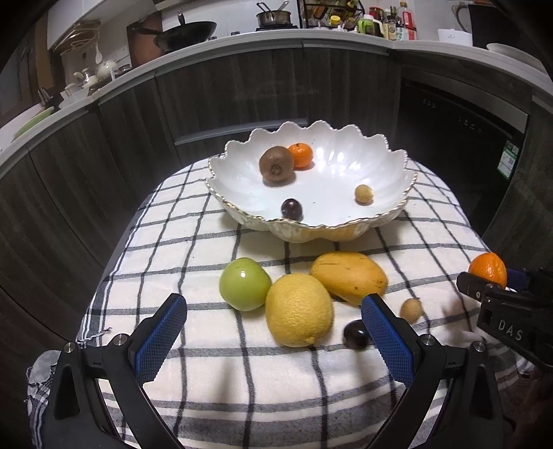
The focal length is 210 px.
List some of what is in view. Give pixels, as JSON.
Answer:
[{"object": "wok", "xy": [188, 35]}, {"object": "countertop", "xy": [311, 36]}]

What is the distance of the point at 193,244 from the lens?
0.872ft

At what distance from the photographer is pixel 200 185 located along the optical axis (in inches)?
14.57

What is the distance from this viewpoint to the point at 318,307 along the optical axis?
142mm

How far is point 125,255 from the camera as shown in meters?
0.26

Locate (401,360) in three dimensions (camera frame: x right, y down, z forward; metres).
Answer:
(0.049, 0.048, 0.060)

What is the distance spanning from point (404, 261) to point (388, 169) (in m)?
0.15

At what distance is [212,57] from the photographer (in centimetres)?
56.2

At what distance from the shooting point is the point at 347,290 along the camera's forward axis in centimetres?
17.3

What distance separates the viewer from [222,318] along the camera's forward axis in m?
0.19

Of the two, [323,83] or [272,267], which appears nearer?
[272,267]

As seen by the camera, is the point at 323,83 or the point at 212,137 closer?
the point at 323,83

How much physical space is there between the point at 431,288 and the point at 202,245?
28.2cm

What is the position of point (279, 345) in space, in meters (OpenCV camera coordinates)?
(0.005, 0.096, 0.167)

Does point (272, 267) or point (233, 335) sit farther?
point (272, 267)

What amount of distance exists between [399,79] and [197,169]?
2.778 feet

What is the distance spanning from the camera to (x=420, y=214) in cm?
26.3

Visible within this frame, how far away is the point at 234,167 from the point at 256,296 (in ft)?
0.73
